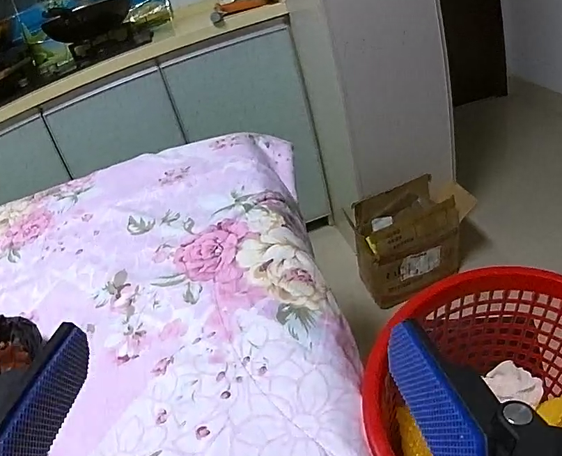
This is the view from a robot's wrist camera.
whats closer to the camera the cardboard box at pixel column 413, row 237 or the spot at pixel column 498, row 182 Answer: cardboard box at pixel column 413, row 237
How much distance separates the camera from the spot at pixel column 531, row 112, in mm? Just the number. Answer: 1859
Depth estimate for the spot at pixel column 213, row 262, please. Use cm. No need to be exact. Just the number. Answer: 35
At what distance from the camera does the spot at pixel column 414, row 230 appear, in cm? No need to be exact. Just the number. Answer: 105
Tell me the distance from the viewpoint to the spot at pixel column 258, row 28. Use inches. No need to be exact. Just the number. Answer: 43
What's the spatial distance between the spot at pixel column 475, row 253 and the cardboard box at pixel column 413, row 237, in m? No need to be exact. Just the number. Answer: 0.32
